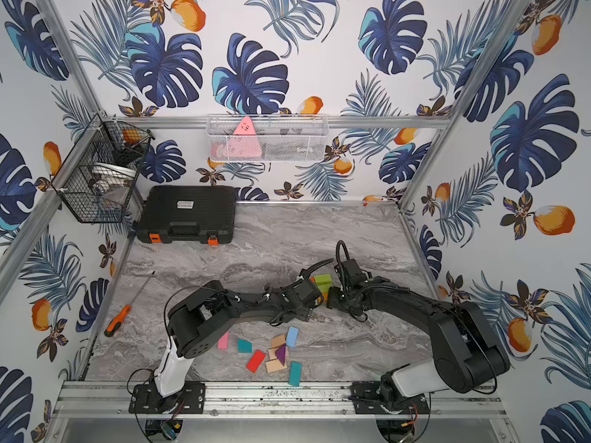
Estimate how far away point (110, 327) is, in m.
0.87
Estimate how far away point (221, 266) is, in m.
1.04
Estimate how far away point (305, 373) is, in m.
0.81
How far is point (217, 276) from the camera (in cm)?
101.2
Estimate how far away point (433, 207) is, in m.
1.07
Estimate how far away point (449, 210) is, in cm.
97.1
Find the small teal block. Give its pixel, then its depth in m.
(244, 346), 0.857 m
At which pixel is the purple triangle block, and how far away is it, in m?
(280, 352), 0.809 m
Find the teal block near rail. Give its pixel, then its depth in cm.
(294, 377), 79.5 cm
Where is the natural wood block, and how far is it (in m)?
(274, 365), 0.811 m
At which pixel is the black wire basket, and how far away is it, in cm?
(110, 154), 95.8 cm
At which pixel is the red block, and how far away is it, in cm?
(255, 361), 82.3 cm
